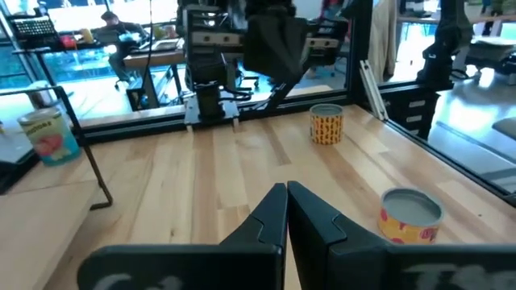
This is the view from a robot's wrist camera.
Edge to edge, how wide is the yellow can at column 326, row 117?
Roughly 58 millimetres.
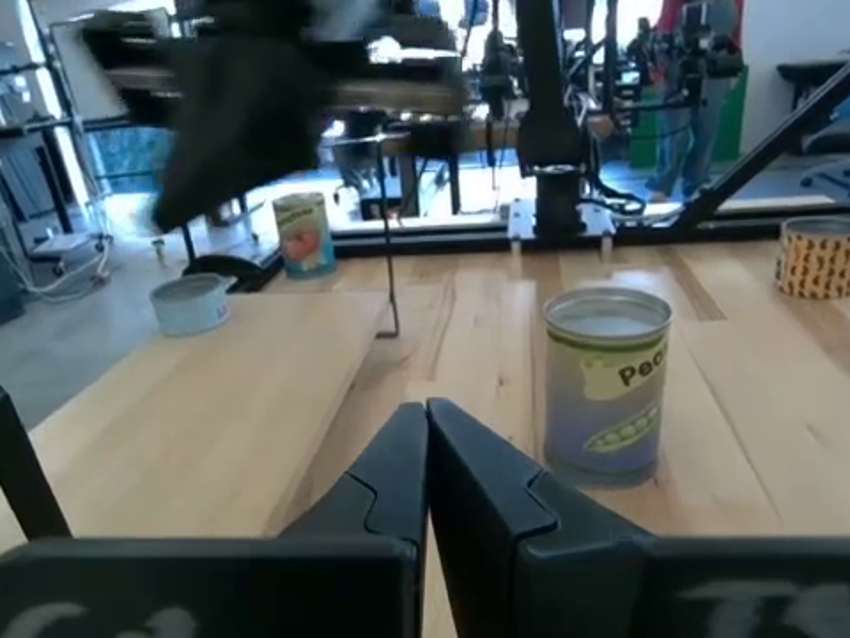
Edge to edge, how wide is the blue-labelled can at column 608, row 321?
Roughly 60 millimetres.
